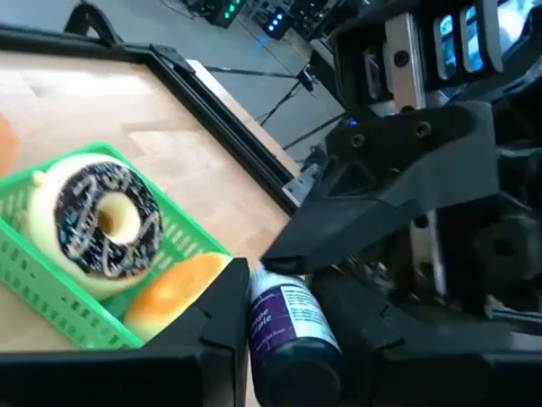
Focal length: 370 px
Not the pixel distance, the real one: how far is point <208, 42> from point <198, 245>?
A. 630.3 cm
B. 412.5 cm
B
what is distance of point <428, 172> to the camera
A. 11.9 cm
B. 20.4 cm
A
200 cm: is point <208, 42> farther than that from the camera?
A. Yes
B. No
A
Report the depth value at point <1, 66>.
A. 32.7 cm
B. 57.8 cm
A
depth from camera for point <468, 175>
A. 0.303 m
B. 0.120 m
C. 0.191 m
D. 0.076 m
B
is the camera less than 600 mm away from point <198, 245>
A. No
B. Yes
B
